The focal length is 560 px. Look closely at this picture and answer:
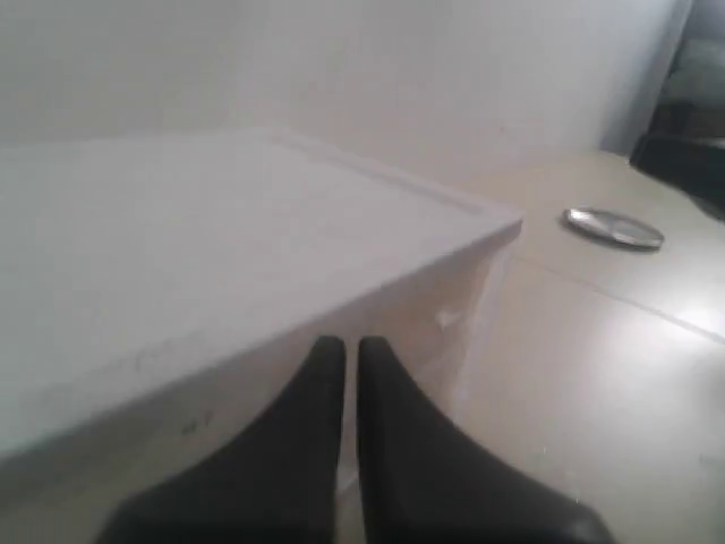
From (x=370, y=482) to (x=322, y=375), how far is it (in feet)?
0.114

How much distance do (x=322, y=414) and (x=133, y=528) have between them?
1.35 inches

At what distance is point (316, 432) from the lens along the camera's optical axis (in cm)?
7.6

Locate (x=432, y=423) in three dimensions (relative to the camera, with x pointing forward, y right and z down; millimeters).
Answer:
(79, 10, 25)

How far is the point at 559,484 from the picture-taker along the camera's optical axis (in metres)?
0.472

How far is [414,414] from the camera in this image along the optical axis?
0.267 feet

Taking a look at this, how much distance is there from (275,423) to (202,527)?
3.0cm

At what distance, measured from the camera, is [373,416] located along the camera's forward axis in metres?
0.082

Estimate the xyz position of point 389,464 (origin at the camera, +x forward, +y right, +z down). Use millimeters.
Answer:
(67, 3, 26)

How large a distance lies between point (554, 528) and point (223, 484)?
0.034 m

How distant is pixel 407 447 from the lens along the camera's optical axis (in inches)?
2.80

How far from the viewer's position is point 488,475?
0.206ft

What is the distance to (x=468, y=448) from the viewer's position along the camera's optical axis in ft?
0.231

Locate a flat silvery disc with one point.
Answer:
[613, 226]

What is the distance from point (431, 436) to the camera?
0.242 ft
